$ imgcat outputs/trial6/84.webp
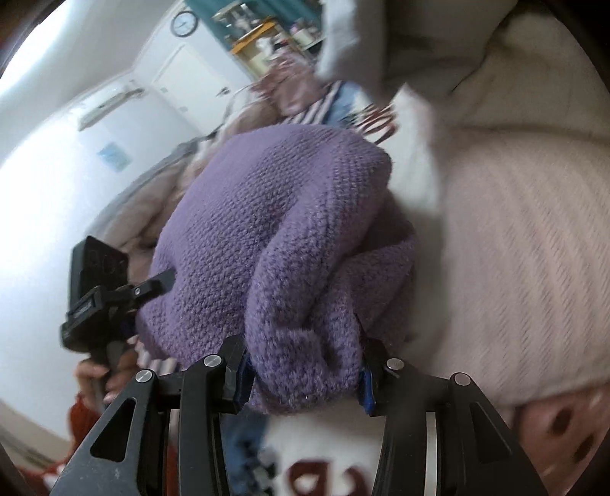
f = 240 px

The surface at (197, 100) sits 2.62 m from the camera.
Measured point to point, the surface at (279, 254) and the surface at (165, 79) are 3.96 m apart.
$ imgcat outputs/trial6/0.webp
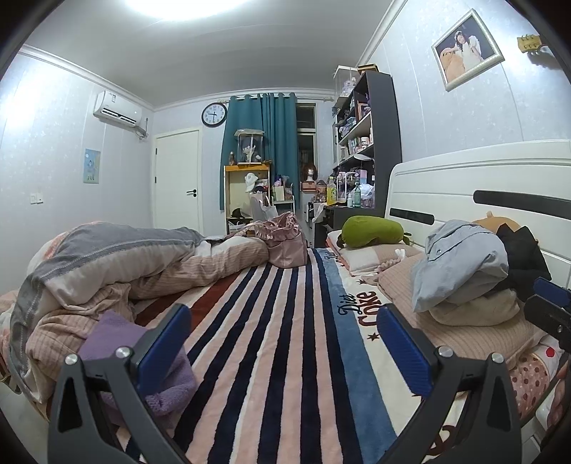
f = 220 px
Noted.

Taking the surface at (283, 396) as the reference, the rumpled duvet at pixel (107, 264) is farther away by 0.08 m.
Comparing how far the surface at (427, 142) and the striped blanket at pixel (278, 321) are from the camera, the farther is the surface at (427, 142).
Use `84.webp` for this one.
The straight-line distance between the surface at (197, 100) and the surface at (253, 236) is 3.70 m.
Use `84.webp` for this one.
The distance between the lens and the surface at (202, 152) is 0.81 m.
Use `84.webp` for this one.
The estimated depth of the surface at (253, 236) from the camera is 0.12 m.
